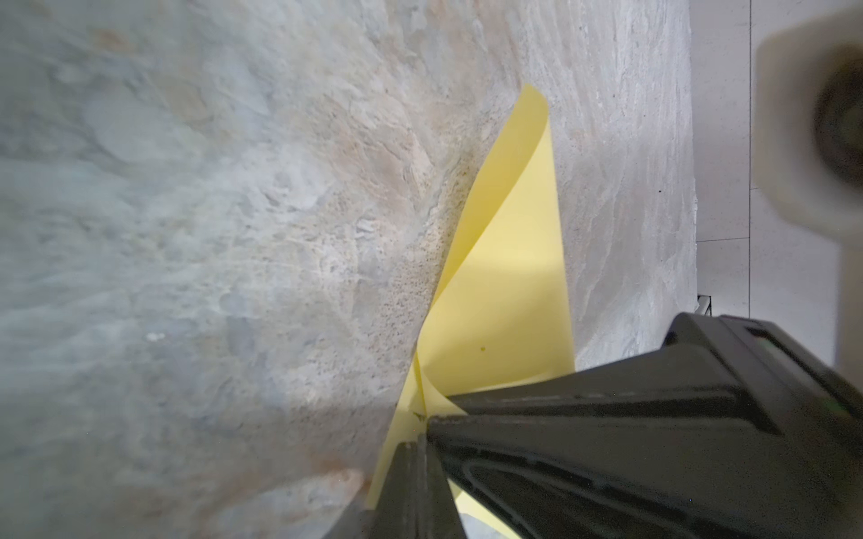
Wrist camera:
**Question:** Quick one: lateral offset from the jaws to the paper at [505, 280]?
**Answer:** Right 3.3 cm.

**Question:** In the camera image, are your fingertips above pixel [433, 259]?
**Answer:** No.

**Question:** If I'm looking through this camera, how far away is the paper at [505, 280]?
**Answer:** 11.6 cm.

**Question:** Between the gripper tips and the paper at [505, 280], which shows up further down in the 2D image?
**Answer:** The gripper tips.

